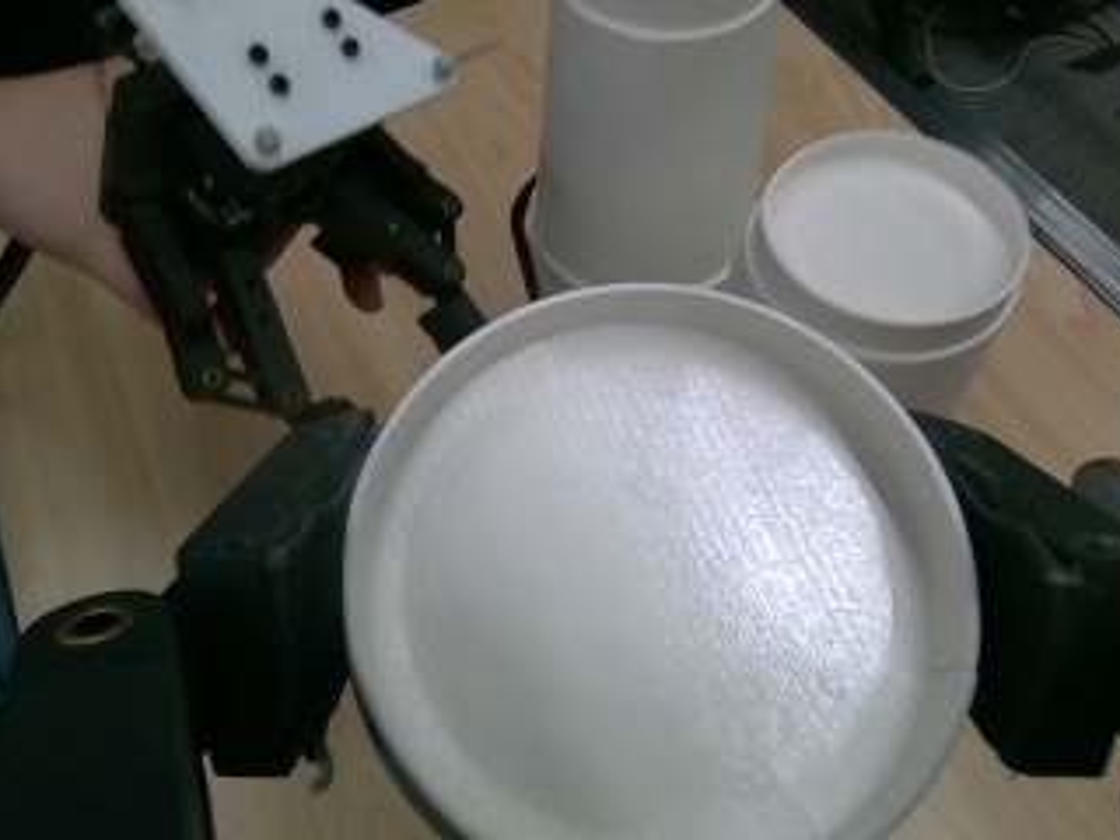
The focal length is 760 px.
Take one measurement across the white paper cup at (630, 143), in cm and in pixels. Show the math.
Real size ≈ 7.1 cm
Endpoints: (544, 133), (756, 158)
Size in the image = sqrt((756 - 544)^2 + (158 - 133)^2) = 213 px
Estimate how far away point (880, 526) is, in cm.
8.1
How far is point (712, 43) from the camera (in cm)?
21.4
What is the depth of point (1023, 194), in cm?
138.4
